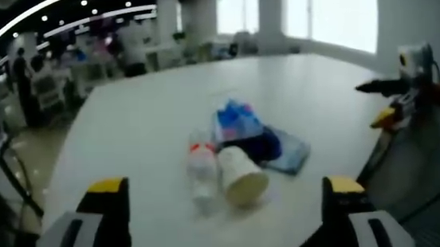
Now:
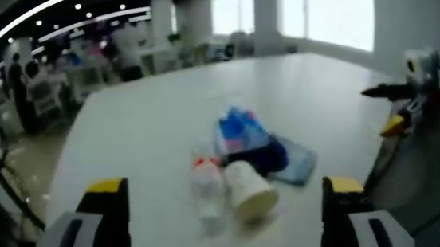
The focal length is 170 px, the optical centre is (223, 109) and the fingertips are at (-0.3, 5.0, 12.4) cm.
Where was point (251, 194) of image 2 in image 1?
[240, 175]
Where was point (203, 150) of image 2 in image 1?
[201, 138]
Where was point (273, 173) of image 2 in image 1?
[266, 161]
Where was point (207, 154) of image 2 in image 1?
[204, 141]
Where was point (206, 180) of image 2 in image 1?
[201, 164]
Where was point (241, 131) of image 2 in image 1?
[236, 119]
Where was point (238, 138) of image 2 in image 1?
[233, 126]
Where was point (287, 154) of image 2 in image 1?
[280, 145]
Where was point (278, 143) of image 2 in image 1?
[273, 135]
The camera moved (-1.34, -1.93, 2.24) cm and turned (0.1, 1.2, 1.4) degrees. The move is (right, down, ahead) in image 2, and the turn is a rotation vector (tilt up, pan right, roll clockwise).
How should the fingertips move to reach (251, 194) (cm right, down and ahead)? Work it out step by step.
In image 1: (240, 175)
Lens distortion: too large to triangulate
Depth by eye ≈ 19.7 cm
Right of the camera ≈ 3.5 cm
Down from the camera ≈ 10.9 cm
Offset = (right, down, depth) - fingertips = (3.5, 10.9, 19.7) - (-0.3, 5.0, 12.4) = (3.8, 5.9, 7.3) cm
Between the fingers? no
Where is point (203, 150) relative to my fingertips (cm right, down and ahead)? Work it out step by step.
In image 1: (201, 138)
Lens distortion: too large to triangulate
Depth by eye ≈ 30.2 cm
Right of the camera ≈ -3.7 cm
Down from the camera ≈ 7.6 cm
Offset = (right, down, depth) - fingertips = (-3.7, 7.6, 30.2) - (-0.3, 5.0, 12.4) = (-3.4, 2.6, 17.8) cm
Between the fingers? no
